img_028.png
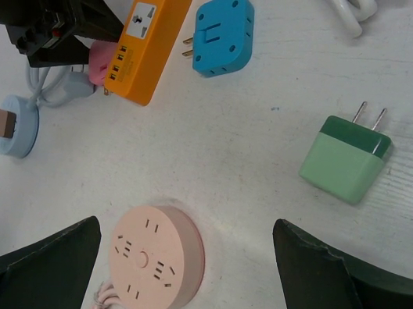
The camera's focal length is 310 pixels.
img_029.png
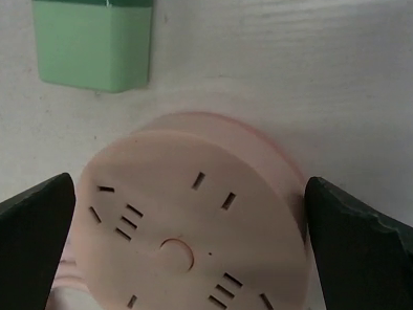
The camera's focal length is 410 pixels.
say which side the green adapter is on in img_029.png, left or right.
left
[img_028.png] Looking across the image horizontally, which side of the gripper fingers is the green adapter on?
right
